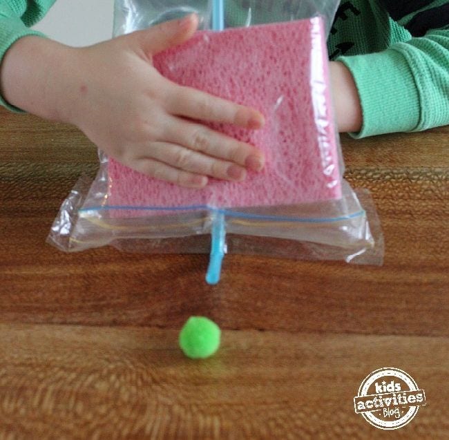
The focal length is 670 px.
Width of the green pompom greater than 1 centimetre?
yes
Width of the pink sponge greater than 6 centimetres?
yes
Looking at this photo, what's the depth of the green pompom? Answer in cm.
The depth is 34.7 centimetres.
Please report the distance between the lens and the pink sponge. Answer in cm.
Its depth is about 40.2 centimetres.
